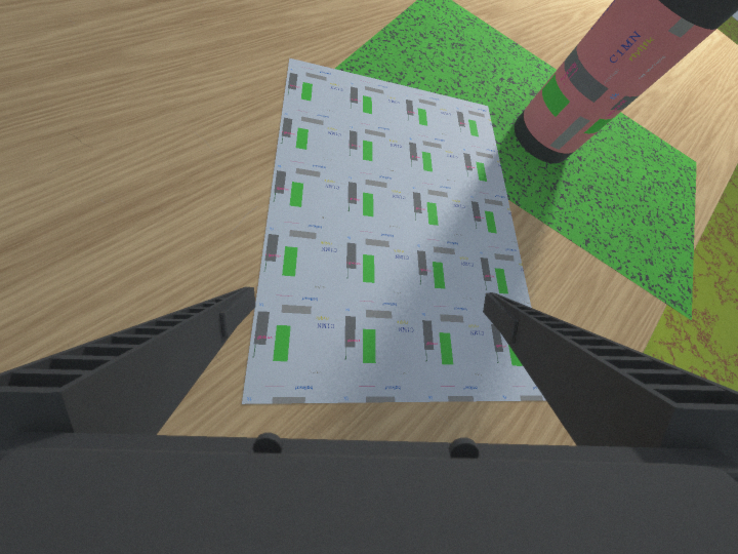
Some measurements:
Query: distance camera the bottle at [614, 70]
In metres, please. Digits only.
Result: 0.236
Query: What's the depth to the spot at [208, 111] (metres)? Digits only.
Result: 0.238
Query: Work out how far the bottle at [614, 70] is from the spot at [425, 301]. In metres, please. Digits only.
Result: 0.234
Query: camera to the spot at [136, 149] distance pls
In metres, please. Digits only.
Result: 0.212
